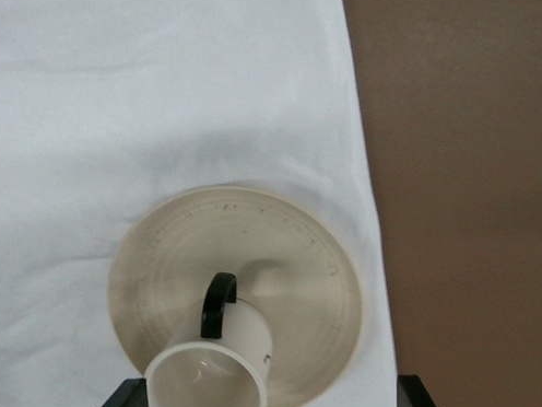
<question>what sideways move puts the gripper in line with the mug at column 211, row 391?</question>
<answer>left by 2.9 inches</answer>
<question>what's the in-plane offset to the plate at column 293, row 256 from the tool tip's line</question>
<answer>right by 0.2 inches; up by 0.4 inches</answer>
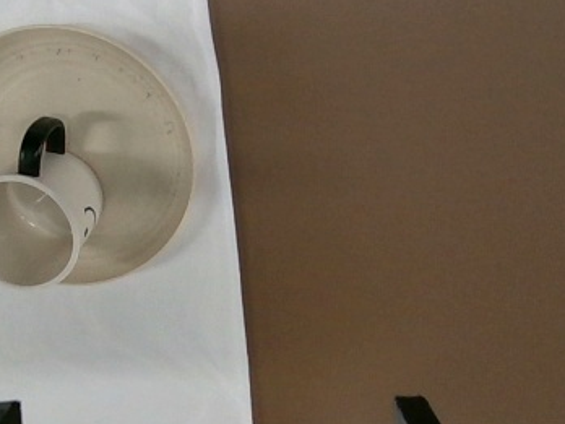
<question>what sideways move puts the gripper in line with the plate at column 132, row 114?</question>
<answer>left by 3.4 inches</answer>
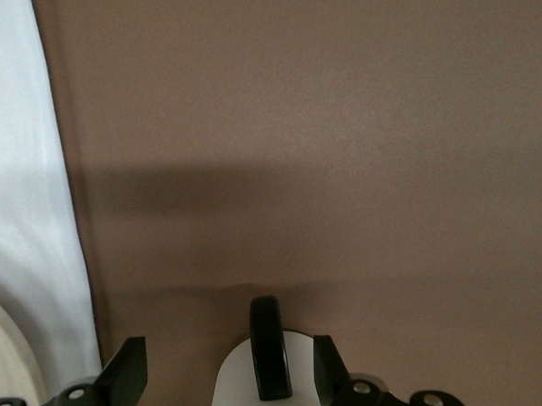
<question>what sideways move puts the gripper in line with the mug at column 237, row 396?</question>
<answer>right by 0.1 inches</answer>
